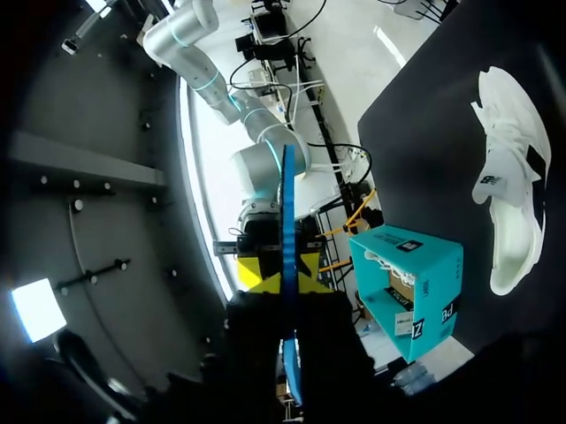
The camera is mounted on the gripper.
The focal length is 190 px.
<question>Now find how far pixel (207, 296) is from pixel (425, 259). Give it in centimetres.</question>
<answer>372</answer>
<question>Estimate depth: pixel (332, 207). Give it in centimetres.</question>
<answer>300</answer>
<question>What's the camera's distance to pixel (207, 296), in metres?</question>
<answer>3.09</answer>
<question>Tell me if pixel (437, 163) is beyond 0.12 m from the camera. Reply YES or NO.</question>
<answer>YES</answer>
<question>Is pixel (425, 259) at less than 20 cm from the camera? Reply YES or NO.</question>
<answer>NO</answer>
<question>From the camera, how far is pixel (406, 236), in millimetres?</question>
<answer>448</answer>
